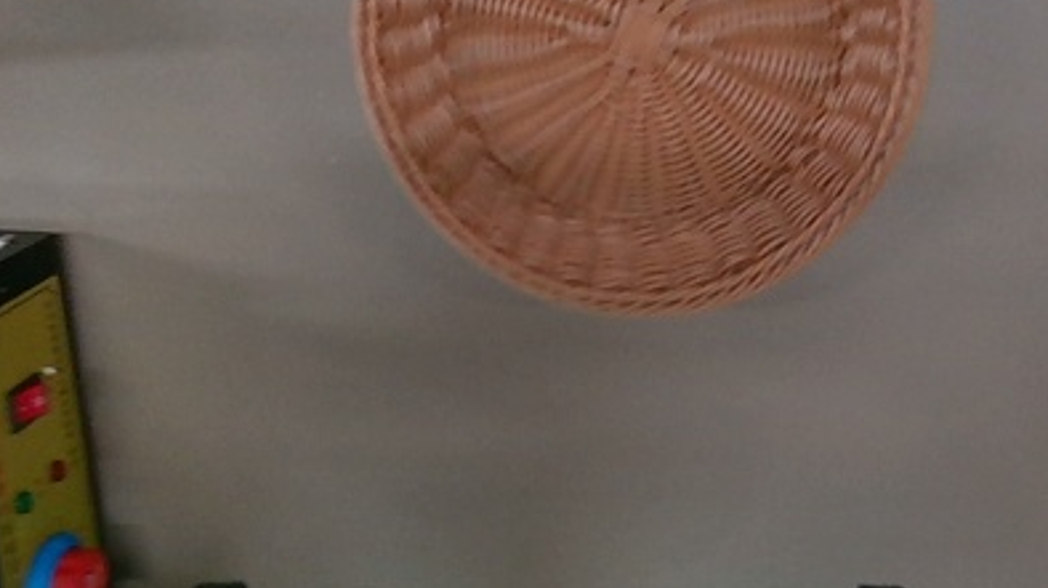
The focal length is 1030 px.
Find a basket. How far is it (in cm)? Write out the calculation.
Location: (645, 17)
Opposite edges: (355, 19), (932, 19)
Apparent size = 932 - 355 = 577 px
Real size: about 29.2 cm
Depth = focal length * real size / apparent size = 1030 * 29.2 / 577 = 52.1 cm
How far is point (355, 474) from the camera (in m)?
0.672
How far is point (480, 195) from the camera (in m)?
0.579
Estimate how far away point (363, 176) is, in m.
0.607
